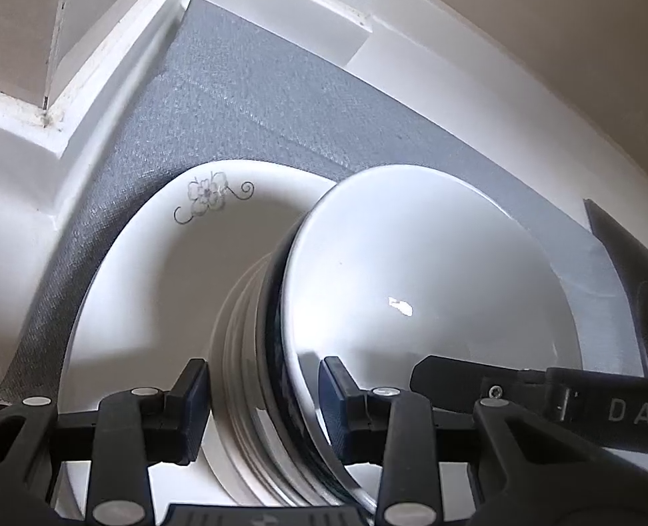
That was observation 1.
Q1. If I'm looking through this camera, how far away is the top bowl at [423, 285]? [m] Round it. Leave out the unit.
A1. 0.19

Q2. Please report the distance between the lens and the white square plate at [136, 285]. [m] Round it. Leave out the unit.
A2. 0.18

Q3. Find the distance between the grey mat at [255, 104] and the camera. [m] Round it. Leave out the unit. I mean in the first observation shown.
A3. 0.30

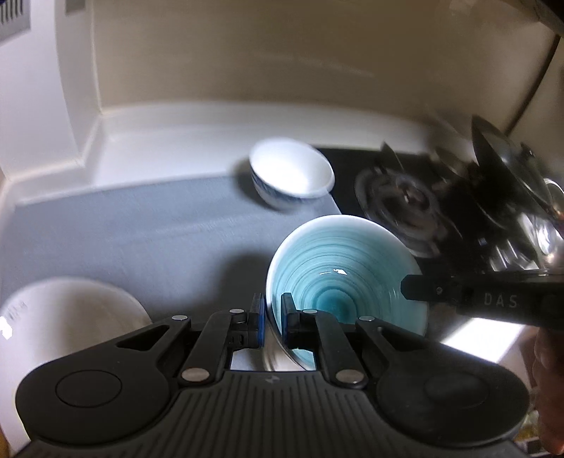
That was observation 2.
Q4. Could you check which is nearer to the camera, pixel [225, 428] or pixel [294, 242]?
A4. pixel [225, 428]

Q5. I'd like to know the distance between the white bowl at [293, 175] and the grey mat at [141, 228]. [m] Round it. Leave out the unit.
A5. 0.23

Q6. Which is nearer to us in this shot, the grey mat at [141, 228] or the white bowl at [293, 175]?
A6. grey mat

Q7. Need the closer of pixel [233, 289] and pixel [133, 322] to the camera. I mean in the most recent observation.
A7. pixel [133, 322]

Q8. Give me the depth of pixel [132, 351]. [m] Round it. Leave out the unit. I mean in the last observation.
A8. 0.07

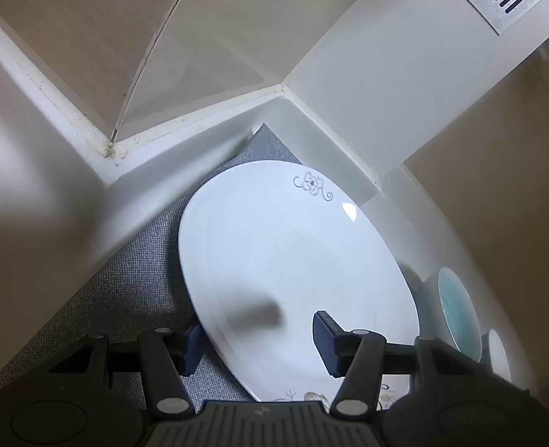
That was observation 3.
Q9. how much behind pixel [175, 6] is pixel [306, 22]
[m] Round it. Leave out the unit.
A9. 0.11

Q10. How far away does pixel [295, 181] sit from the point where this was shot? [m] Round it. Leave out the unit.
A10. 0.25

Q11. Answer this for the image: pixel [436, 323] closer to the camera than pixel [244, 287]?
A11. no

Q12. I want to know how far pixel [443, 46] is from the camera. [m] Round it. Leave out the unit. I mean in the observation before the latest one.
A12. 0.43

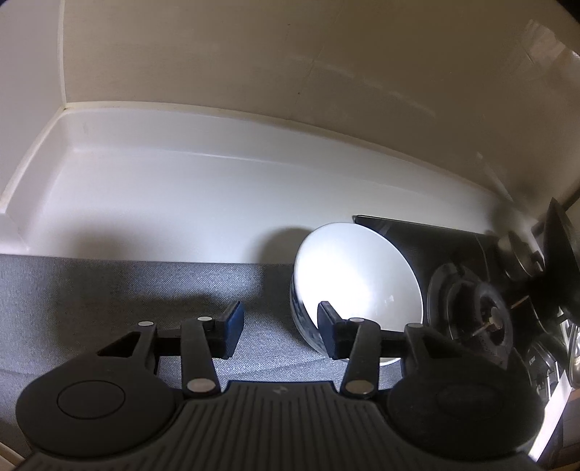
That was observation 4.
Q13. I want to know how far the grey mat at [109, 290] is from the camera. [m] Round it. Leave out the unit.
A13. 0.17

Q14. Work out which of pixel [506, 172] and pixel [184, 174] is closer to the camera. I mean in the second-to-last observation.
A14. pixel [184, 174]

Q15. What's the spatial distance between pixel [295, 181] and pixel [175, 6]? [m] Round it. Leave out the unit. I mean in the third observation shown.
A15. 0.18

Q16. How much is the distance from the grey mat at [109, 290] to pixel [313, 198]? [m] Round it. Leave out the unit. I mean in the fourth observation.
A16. 0.24

